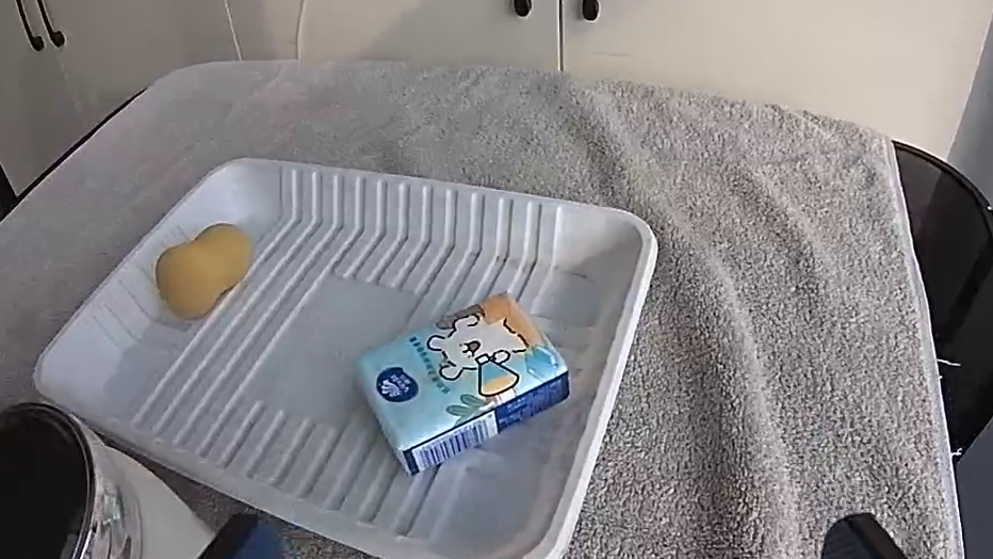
**Question:** If the white tray at pixel (242,399) were set centered on the blue tissue pack at pixel (443,389), would some of the blue tissue pack at pixel (443,389) still show around it when seen from above?
**Answer:** no

**Question:** If the arm's fingers were set just wide enough for the blue tissue pack at pixel (443,389), would they be too wide for the white tray at pixel (242,399)?
**Answer:** no

